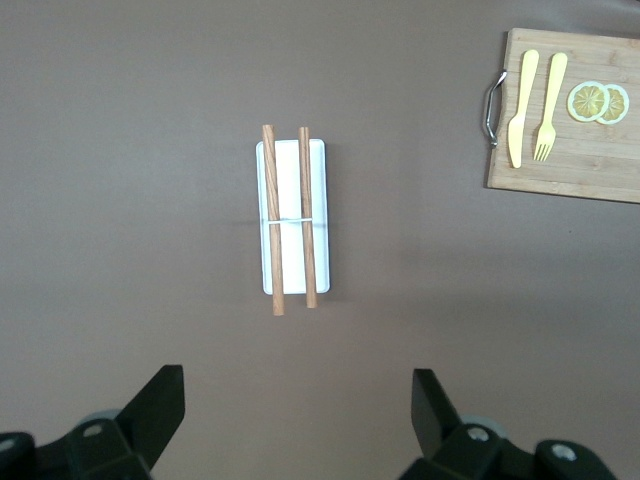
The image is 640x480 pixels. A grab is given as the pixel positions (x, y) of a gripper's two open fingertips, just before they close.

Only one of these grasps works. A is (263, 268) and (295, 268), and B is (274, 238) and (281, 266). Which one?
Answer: A

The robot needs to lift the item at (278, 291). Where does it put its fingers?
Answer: [[265, 265], [291, 264]]

